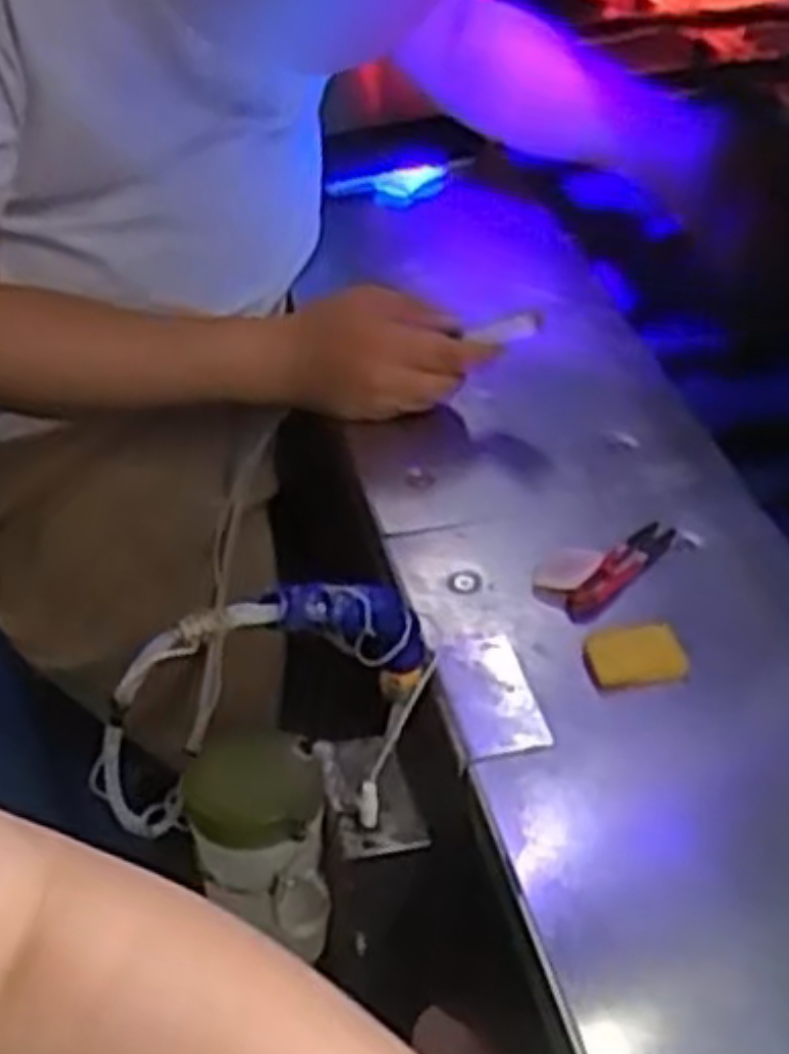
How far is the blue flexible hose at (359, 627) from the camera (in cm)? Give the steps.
Edges: (271, 594), (428, 661)
Physical size parallel to the image plane ≈ 8.7 cm
Size in the image = √((428 − 271)² + (661 − 594)²) = 171 px
Focal length ≈ 1320 px
Distance = focal length × physical size ÷ size in the image = 1320 × 8.7 ÷ 171 = 67.2 cm
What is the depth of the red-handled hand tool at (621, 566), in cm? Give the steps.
Edges: (567, 616), (667, 525)
Physical size parallel to the image plane ≈ 8.0 cm
Size in the image = √((667 − 567)² + (616 − 525)²) = 135 px
Distance = focal length × physical size ÷ size in the image = 1320 × 8.0 ÷ 135 = 78.2 cm
